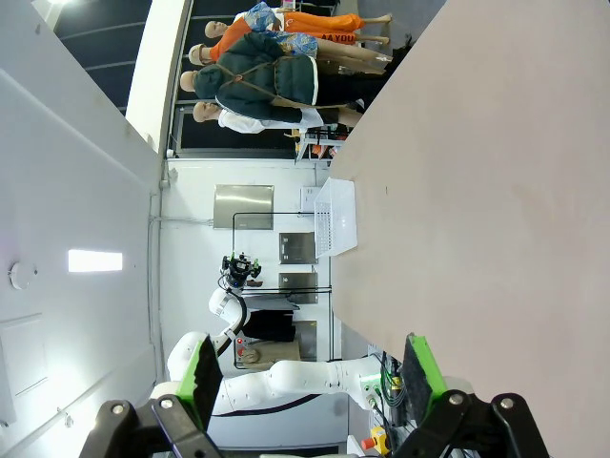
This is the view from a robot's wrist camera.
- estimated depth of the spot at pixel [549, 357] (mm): 269
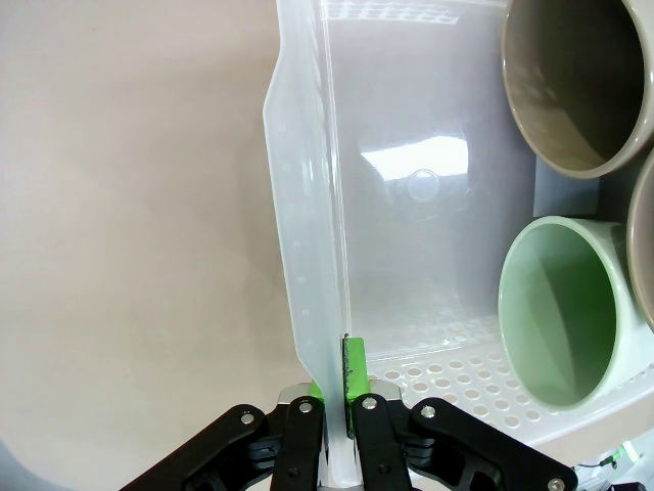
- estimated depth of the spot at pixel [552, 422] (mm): 154
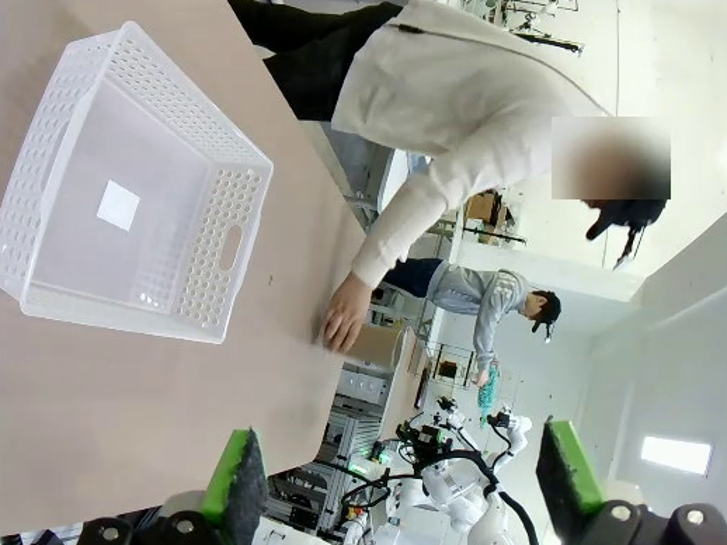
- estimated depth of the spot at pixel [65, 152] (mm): 306
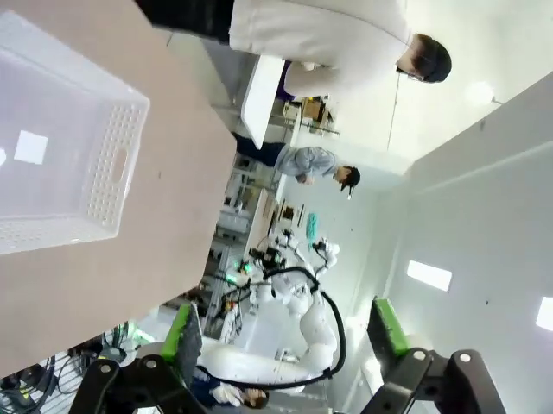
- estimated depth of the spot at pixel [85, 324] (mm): 543
